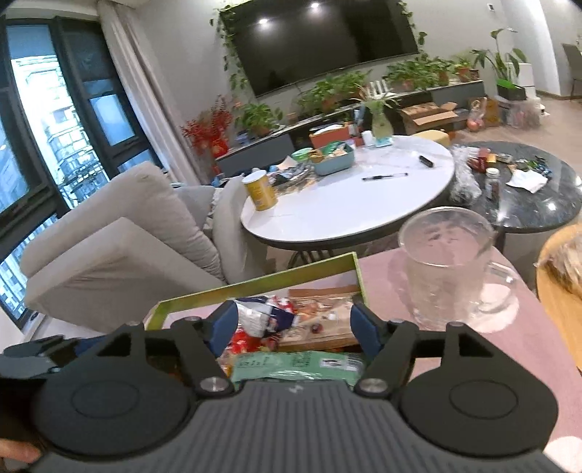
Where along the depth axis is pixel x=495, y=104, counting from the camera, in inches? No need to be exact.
Pixel x=495, y=104 is at a depth of 65in.
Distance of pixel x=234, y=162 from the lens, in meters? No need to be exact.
Pixel x=234, y=162 appears at a camera distance of 2.23m.
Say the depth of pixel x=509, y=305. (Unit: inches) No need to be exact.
The depth of pixel x=509, y=305 is 8in.
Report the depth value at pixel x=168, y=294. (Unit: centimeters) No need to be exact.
In camera coordinates, pixel x=168, y=294 has a depth of 57cm.
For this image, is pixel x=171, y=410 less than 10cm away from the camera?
Yes
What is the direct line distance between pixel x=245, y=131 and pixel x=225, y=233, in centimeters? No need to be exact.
Measured point to point, pixel x=245, y=131 and pixel x=225, y=233 are 170cm apart.
